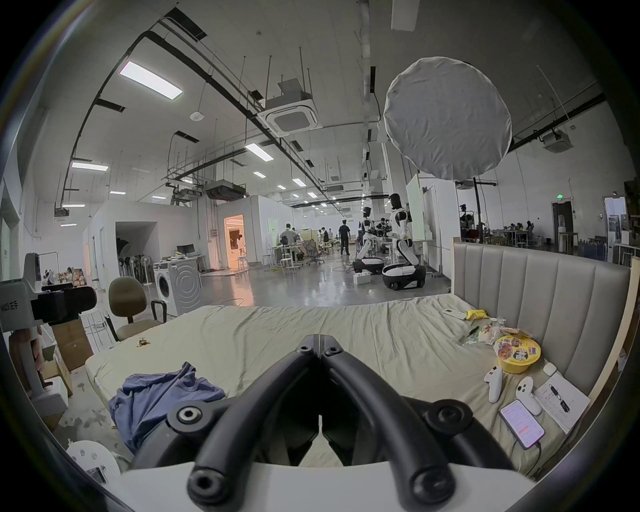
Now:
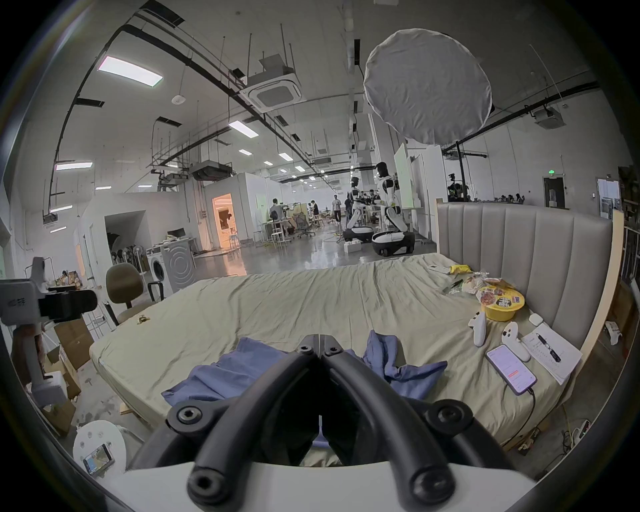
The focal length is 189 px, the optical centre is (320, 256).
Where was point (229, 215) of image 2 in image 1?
[239, 236]
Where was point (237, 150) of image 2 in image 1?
[251, 172]
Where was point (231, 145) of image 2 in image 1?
[246, 166]
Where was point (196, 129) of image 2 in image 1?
[213, 147]
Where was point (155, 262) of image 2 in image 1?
[161, 278]
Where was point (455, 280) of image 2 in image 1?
[471, 327]
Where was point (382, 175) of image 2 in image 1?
[395, 207]
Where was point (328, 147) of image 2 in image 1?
[341, 175]
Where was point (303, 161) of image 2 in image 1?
[315, 187]
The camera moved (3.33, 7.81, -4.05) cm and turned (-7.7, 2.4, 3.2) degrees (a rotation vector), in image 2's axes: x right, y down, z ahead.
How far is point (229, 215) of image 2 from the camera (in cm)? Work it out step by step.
Match in image 1: (239, 236)
Lens distortion: too large to triangulate
Estimated depth ≈ 736.2 cm
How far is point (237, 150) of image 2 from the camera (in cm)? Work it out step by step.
Match in image 1: (251, 172)
Lens distortion: too large to triangulate
Estimated depth ≈ 693.8 cm
